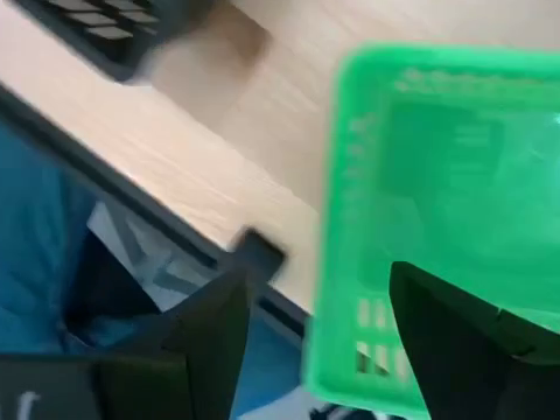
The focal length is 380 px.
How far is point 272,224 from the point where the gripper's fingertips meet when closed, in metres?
0.08

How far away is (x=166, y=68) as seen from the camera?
16.7cm

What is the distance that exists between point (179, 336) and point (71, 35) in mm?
101

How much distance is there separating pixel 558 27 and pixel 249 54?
4.52 inches

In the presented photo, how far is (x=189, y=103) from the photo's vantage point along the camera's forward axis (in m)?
0.17

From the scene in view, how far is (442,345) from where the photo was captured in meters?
0.08

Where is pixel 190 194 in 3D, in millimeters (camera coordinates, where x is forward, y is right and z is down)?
(187, -44, -8)

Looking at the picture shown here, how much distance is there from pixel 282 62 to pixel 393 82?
46mm

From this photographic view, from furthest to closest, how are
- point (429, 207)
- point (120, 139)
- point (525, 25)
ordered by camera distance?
point (120, 139)
point (429, 207)
point (525, 25)

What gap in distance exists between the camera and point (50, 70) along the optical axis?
0.18 m

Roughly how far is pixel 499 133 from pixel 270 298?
12.8 cm

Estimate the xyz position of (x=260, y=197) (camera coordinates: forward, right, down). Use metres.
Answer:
(0.180, -0.009, -0.006)

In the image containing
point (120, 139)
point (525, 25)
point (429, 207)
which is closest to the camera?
point (525, 25)

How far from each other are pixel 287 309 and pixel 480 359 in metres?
0.14

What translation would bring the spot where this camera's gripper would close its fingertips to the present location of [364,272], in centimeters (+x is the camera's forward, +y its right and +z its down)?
(7.0, 2.8, 1.1)

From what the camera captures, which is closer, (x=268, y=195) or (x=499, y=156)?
(x=499, y=156)

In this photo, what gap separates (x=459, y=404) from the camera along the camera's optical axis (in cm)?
7.2

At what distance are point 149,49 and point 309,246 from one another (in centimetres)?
11.0

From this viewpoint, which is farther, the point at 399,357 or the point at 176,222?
the point at 176,222

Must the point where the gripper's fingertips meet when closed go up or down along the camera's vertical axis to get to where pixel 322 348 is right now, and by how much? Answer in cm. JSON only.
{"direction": "down", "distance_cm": 3.3}

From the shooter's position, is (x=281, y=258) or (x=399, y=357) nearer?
(x=399, y=357)

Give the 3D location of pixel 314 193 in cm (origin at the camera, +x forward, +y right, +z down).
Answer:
(17.4, 1.6, -0.8)

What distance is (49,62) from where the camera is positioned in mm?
177

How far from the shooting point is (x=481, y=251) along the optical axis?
16.4 cm

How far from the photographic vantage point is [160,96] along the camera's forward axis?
0.17 m

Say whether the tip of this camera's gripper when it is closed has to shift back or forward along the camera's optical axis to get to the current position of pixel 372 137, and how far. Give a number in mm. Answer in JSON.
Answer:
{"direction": "forward", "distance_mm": 47}

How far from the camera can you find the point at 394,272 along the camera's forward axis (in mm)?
103
